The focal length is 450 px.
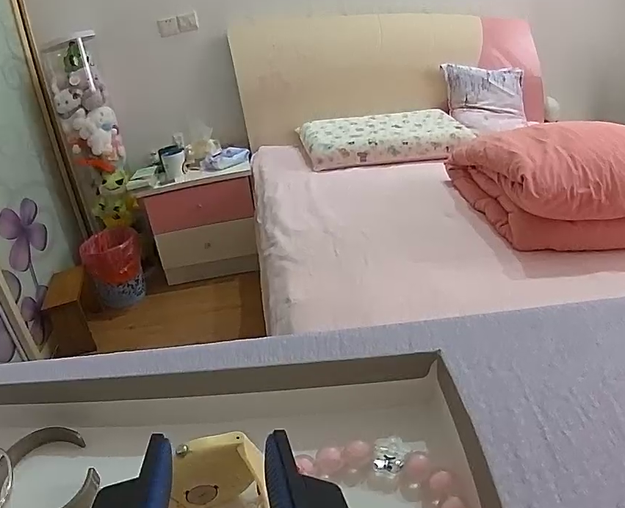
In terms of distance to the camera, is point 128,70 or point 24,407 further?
point 128,70

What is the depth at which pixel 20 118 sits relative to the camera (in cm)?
157.0

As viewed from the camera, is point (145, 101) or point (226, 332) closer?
point (226, 332)

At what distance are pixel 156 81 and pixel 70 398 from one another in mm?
1977

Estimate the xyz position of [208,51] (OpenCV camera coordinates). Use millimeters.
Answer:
(-421, -931, 1880)

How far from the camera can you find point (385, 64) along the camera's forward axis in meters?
1.936

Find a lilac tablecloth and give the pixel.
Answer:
(623, 443)

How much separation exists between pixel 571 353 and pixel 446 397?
11.5cm

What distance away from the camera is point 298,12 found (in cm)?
186.4

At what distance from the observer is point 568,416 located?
0.671ft

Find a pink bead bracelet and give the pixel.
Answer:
(433, 486)

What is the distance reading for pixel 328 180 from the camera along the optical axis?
1.533m

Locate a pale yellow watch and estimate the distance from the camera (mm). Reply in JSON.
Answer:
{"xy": [212, 494], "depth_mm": 162}

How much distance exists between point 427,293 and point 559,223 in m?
0.405

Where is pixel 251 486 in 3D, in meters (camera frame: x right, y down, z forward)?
(-0.023, 0.096, 0.170)

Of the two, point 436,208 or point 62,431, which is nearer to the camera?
point 62,431

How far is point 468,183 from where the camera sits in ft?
4.356

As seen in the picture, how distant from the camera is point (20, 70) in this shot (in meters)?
1.600

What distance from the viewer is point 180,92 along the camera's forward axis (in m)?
1.933

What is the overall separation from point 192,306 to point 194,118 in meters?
0.879
